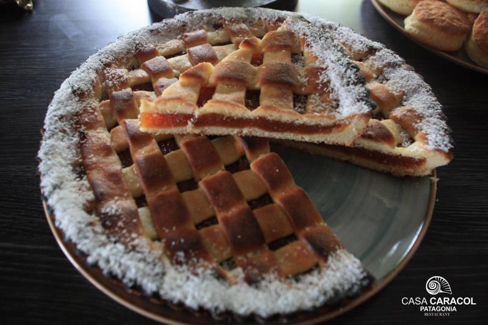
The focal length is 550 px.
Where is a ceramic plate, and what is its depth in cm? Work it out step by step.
Pixel: (343, 207)
Endpoints: (105, 292), (434, 197)
Apparent size = sqrt((434 - 105)^2 + (292 - 197)^2) = 342 px
Physical size ≈ 20.7 cm
Depth = focal length * physical size / apparent size = 550 * 20.7 / 342 = 33.3 cm
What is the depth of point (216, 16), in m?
0.425
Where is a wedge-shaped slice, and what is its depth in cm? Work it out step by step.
Pixel: (265, 91)
Endpoints: (143, 102), (362, 85)
Apparent size = sqrt((362 - 143)^2 + (102 - 85)^2) = 220 px
Physical size ≈ 14.3 cm
Depth = focal length * physical size / apparent size = 550 * 14.3 / 220 = 35.8 cm
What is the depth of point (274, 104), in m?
0.348
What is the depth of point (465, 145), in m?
0.398
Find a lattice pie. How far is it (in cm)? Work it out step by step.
Pixel: (222, 173)
Endpoints: (45, 194), (435, 106)
Apparent size = sqrt((435 - 45)^2 + (194 - 106)^2) = 400 px
Physical size ≈ 24.9 cm
Depth = focal length * physical size / apparent size = 550 * 24.9 / 400 = 34.2 cm
